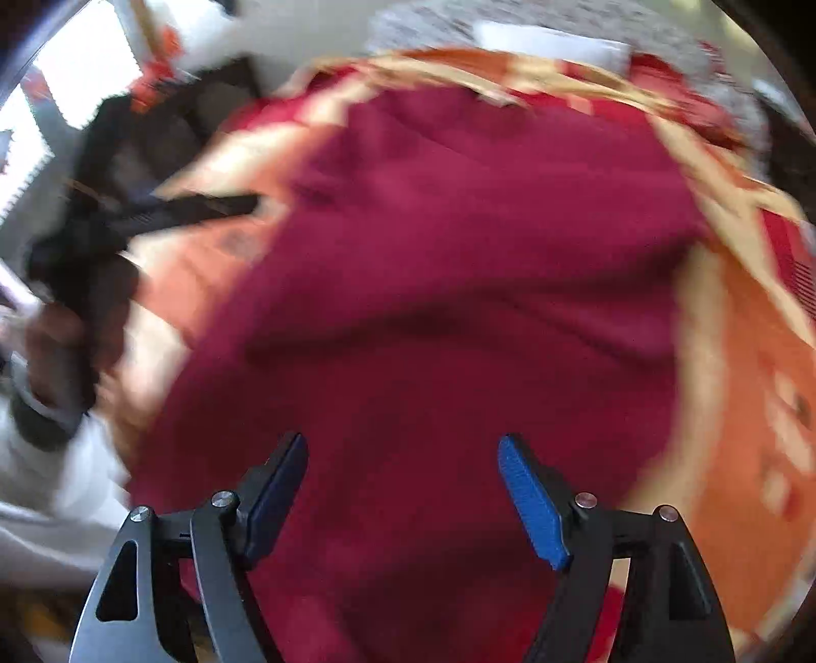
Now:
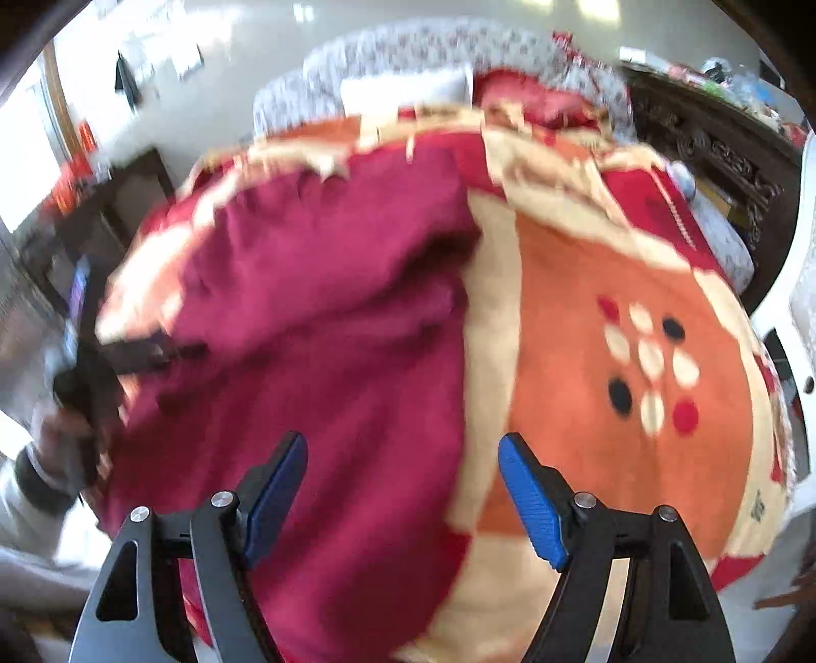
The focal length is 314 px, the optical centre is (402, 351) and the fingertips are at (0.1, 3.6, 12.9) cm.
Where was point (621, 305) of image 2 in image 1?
[776, 370]
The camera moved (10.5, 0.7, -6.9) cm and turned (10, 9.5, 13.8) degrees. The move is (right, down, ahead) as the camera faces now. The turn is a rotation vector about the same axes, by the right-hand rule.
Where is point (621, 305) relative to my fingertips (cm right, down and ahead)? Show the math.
In image 1: (776, 370)
Lens distortion: too large to triangulate
Estimated depth ≈ 24.6 cm
Right of the camera ≈ 21.2 cm
Down from the camera ≈ -4.4 cm
Offset = (right, down, depth) − fingertips = (21.2, -4.4, 24.6) − (0.1, 3.6, 12.9) = (21.1, -8.0, 11.7) cm
Between the fingers? no
